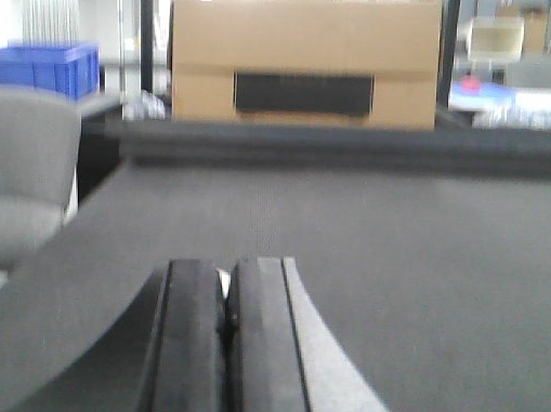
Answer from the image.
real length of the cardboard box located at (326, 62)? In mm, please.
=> around 464 mm
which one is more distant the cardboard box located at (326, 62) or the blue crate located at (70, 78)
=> the blue crate
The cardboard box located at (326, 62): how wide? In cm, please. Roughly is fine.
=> around 21 cm
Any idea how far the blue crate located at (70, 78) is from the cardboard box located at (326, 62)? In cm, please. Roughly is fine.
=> around 92 cm
